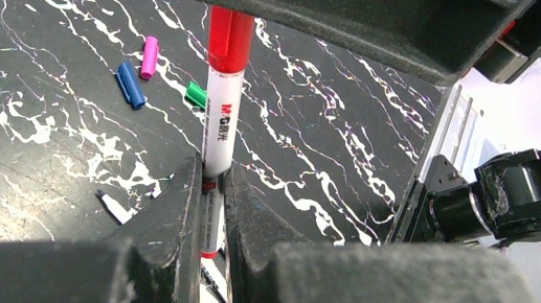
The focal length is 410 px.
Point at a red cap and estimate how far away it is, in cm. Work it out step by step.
Position in the image: (231, 27)
Endpoints: (210, 38), (250, 42)
Span in pixels = √((250 - 210)² + (42 - 38)²) = 40 px
Actual span ≈ 1.1 cm
Distance from the camera = focal length × actual span / span in pixels = 410 × 1.1 / 40 = 11.3 cm
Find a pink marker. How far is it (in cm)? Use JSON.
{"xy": [148, 69], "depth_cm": 37.6}
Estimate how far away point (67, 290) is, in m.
0.031
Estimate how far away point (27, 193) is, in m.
0.288
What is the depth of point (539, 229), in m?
0.397
